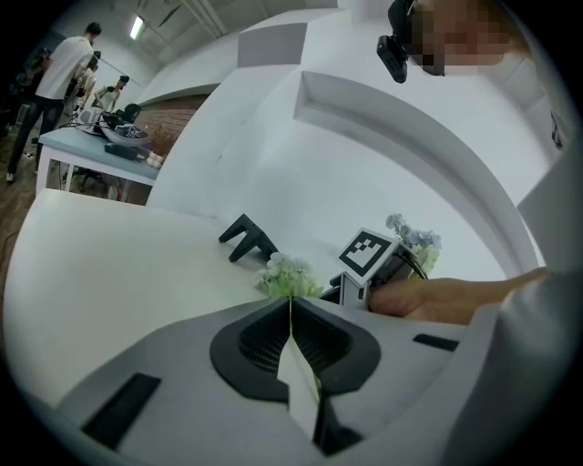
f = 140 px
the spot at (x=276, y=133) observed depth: 51.5 cm.
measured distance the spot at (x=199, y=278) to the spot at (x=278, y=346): 19.2 cm.
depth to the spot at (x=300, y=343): 9.3 cm.
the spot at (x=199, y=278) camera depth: 20.7 cm.
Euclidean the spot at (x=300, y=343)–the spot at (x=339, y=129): 68.0 cm.
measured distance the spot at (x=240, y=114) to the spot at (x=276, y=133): 17.7 cm.
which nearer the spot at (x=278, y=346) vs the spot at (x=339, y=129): The spot at (x=278, y=346).
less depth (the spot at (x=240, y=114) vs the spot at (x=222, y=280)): The spot at (x=222, y=280).
